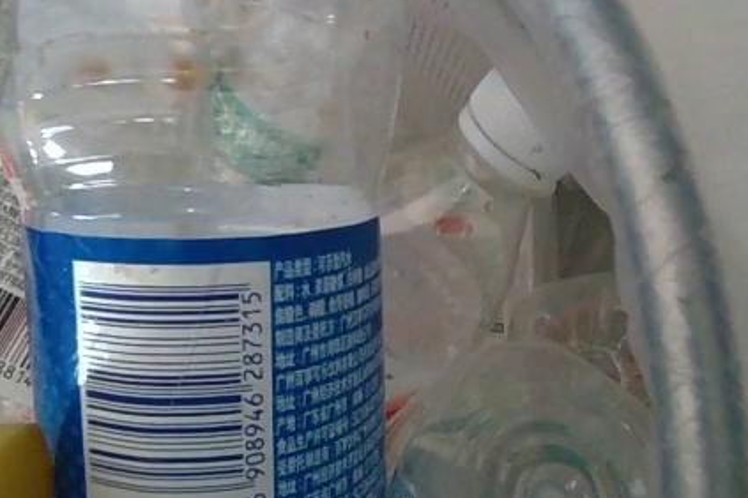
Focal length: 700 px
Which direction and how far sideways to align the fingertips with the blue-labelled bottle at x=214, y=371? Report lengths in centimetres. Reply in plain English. From here, 2.0 cm to the left.
